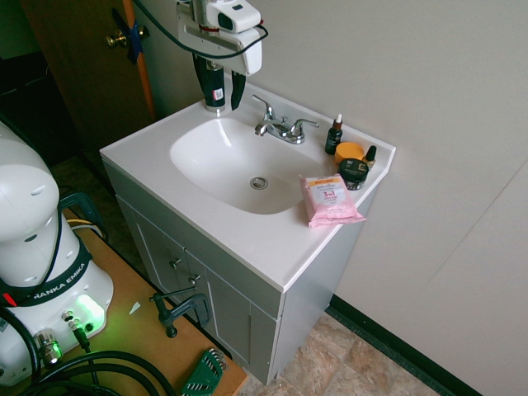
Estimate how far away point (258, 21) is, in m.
0.567
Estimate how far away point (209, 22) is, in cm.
56.9
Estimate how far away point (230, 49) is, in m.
0.601
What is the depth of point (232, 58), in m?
0.610
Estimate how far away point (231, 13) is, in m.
0.542
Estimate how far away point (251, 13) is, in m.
0.559
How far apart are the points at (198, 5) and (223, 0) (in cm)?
4.6
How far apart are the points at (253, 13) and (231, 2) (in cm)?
4.1
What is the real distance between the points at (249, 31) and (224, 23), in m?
0.044
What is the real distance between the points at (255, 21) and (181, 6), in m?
0.181
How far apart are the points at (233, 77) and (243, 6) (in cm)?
12.6
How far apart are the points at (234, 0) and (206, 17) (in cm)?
5.6
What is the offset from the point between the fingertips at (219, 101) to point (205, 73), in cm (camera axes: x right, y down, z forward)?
-2.9, -5.5, -2.4
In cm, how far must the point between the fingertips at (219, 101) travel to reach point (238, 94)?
6.7
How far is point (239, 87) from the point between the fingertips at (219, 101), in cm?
8.0
